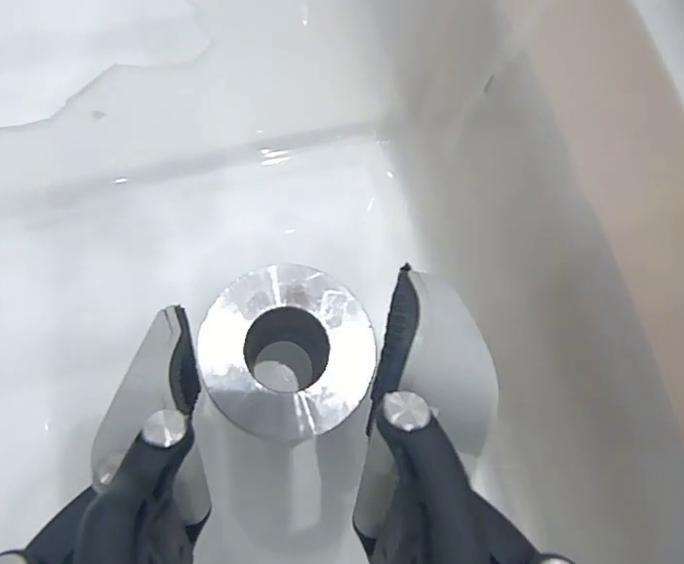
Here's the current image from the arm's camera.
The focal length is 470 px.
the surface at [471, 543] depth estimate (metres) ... 0.07
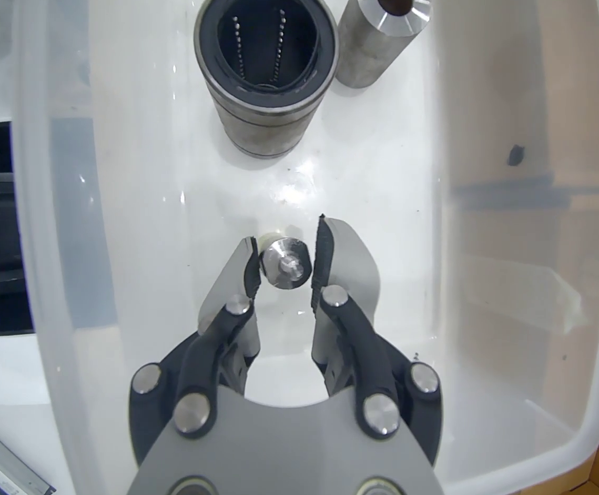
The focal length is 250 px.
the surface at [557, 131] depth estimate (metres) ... 0.10
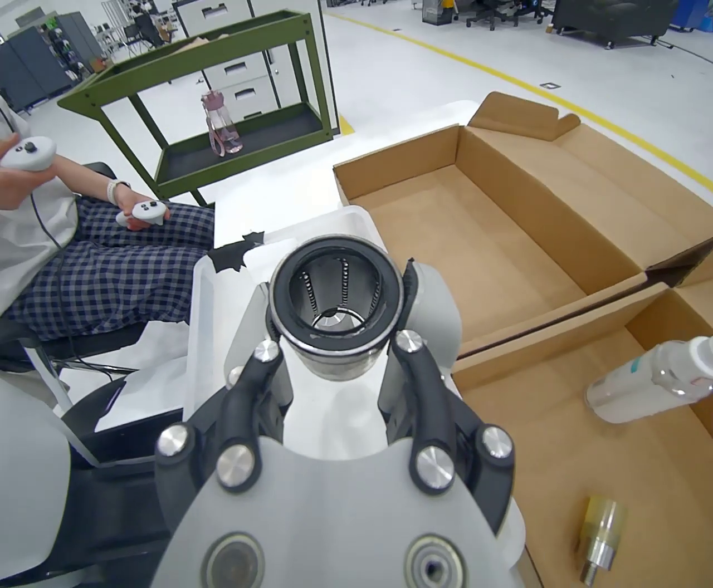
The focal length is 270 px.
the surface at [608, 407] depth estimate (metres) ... 0.19
